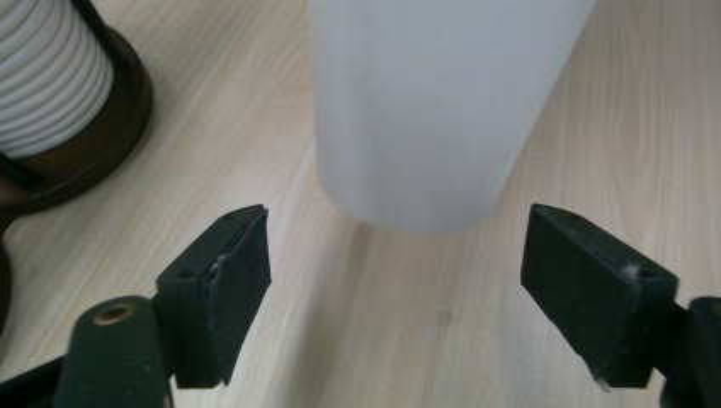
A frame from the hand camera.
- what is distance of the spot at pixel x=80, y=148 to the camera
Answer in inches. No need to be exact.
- around 6 inches
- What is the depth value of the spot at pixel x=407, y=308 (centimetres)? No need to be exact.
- around 15 centimetres
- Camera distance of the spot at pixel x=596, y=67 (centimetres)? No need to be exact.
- around 22 centimetres
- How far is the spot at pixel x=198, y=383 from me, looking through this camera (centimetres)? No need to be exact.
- around 7 centimetres
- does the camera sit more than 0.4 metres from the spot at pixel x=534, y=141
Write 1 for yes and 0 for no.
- 0
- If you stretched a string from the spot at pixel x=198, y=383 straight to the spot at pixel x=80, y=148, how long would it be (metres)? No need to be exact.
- around 0.13 metres
